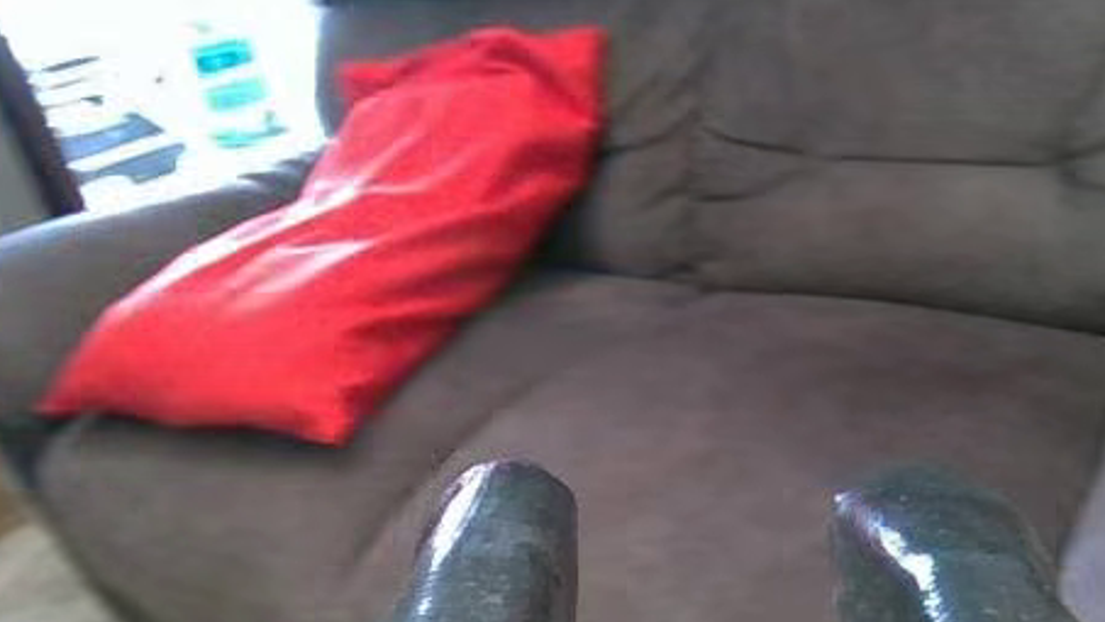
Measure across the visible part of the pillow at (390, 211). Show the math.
Physical span ≈ 54.5 cm
Edges: (183, 425), (566, 31)
Span in the image = √((566 − 183)² + (425 − 31)²) = 549 px
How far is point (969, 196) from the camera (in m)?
0.823
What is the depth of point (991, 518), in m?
0.084
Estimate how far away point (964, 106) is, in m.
0.817
